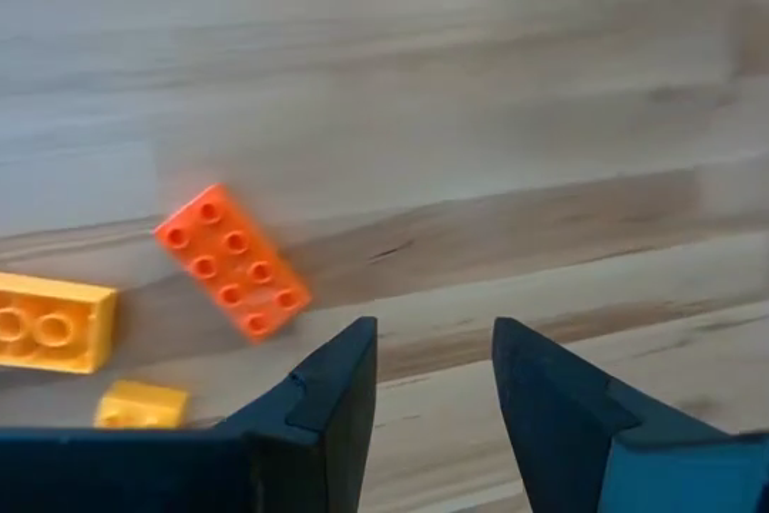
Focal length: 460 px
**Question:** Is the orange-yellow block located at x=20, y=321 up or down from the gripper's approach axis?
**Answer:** down

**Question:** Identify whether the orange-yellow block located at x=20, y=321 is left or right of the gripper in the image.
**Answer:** left

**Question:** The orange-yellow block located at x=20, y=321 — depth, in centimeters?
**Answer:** 17.7

